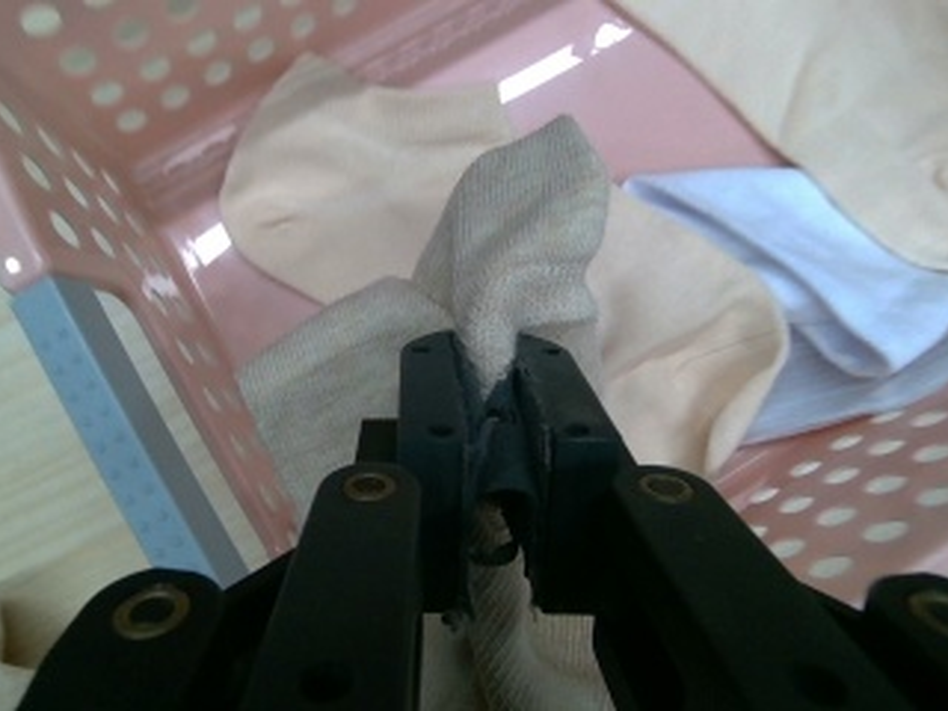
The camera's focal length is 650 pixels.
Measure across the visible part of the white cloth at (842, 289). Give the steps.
Actual span ≈ 8.1 cm
Endpoints: (785, 171), (897, 403)
Span in pixels = √((897 - 785)² + (403 - 171)²) = 258 px
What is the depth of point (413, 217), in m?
0.208
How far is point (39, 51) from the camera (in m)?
0.154
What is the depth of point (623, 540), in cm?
7.1
